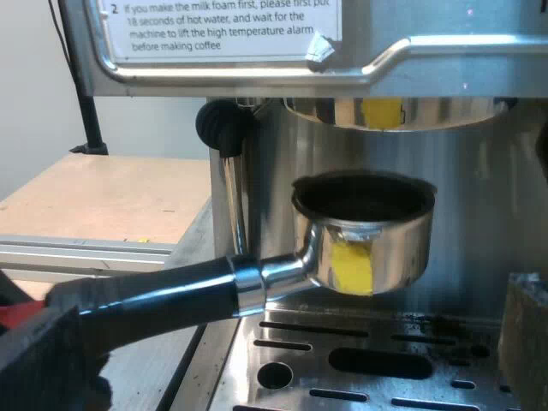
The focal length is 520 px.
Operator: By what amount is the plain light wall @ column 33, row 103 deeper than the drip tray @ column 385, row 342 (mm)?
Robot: The plain light wall @ column 33, row 103 sits 736 millimetres further back.
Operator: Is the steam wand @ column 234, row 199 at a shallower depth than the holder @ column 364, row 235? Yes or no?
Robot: no
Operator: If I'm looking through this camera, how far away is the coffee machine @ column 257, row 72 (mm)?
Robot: Roughly 153 millimetres from the viewpoint.
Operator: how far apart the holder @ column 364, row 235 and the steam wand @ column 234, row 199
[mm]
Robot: Roughly 112 millimetres.
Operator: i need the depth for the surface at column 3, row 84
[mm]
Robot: I'd estimate 1032 millimetres.
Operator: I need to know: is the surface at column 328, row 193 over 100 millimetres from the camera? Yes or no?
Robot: yes
